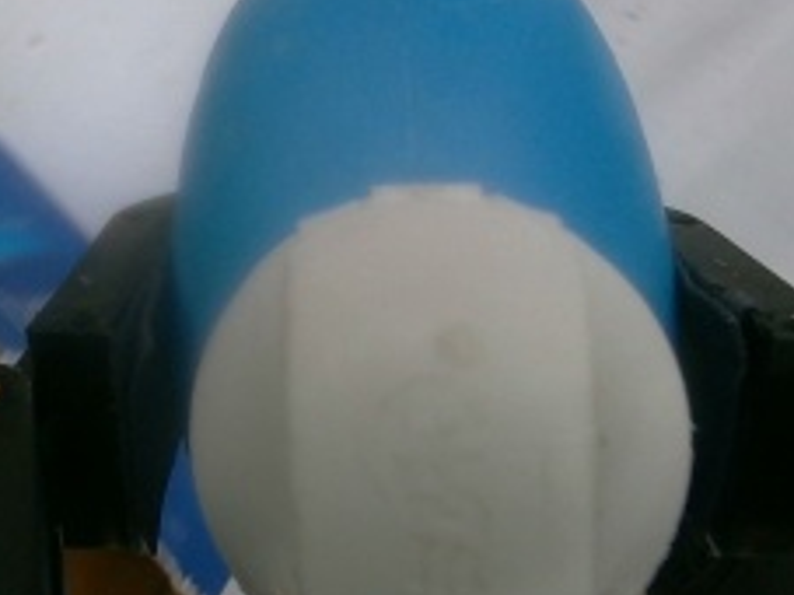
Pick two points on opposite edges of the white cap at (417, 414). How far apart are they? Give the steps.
Physical size ≈ 4.4 cm
Edges: (194, 414), (687, 414)
Size in the image = 687 - 194 = 493 px
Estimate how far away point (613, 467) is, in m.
0.062
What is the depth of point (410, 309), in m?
0.059
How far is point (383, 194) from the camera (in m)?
0.069
